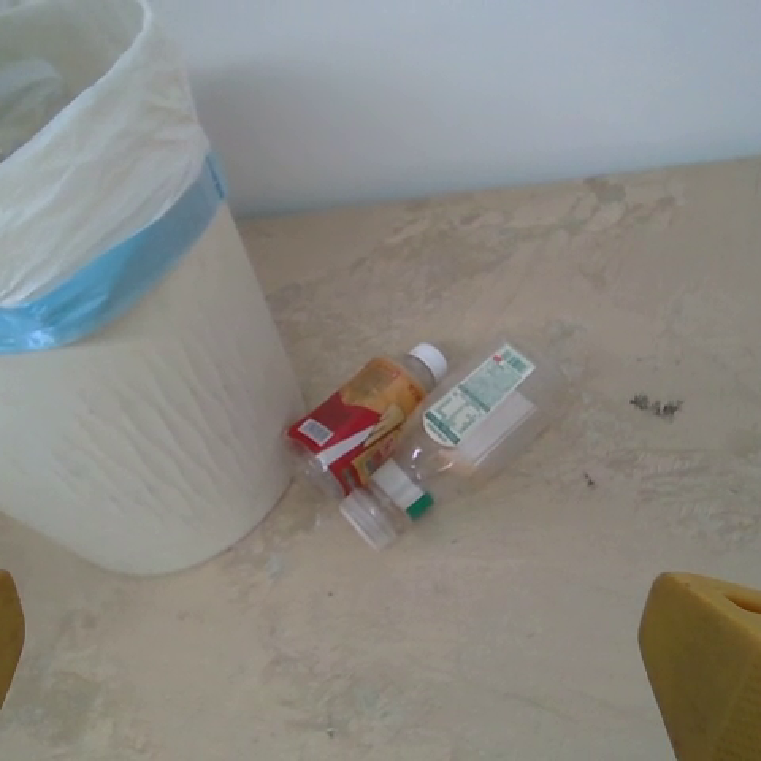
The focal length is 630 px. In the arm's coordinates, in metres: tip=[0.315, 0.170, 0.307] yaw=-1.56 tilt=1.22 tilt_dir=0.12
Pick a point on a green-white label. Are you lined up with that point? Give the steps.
Green-white label: at (476, 416)
Going straight down, the gripper lands: below the picture
Offset right in the picture ≈ 0.023 m
Offset up in the picture ≈ 0.203 m
Picture right, in the arm's axes = (cos(yaw), sin(yaw)) = (cos(-1.56), sin(-1.56)) = (0.011, -1.000)
Picture up, in the arm's axes = (-sin(yaw), cos(yaw)) = (1.000, 0.011)
Move = offset right × picture right + offset up × picture up = 0.023 × (0.011, -1.000) + 0.203 × (1.000, 0.011) = (0.203, -0.021) m
Target = tip + move = (0.315, 0.170) + (0.203, -0.021) = (0.518, 0.149) m
Length of the move = √(0.203² + (-0.021)²) = 0.204 m
Lined up (within 0.02 m)? 0.204 ≥ 0.02, so no
